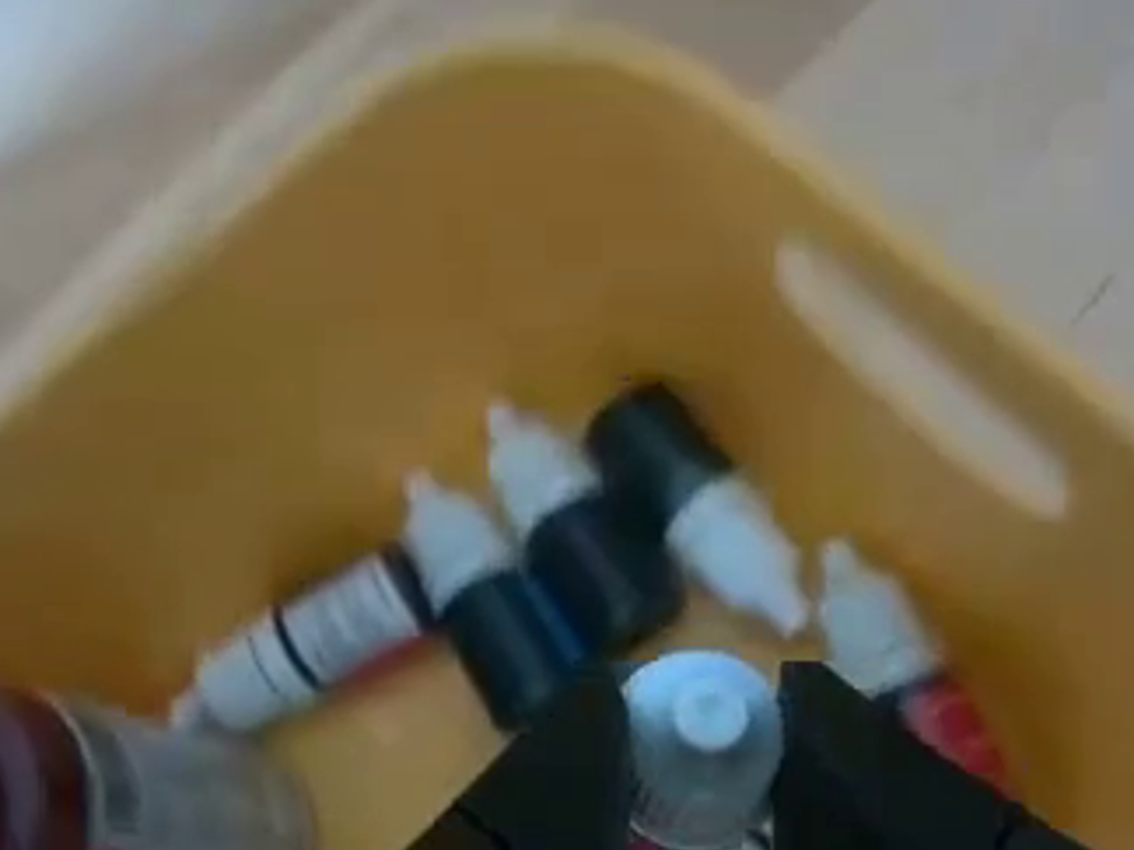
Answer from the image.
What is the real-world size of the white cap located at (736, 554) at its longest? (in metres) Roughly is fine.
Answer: 0.03 metres
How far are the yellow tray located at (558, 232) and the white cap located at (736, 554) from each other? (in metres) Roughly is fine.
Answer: 0.06 metres
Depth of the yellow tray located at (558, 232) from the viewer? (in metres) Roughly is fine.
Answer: 0.17 metres
